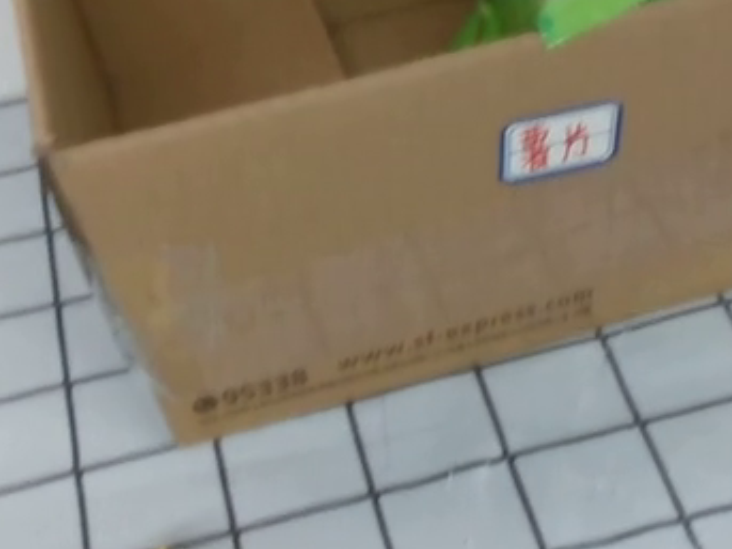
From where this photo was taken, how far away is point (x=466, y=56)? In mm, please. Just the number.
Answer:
355
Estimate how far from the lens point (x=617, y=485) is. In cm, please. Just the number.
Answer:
44.0
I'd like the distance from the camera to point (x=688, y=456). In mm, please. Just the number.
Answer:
445
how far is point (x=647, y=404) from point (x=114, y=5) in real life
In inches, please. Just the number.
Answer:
11.1
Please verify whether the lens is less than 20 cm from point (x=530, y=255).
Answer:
no
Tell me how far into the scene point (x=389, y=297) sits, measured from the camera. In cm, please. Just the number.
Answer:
42.5
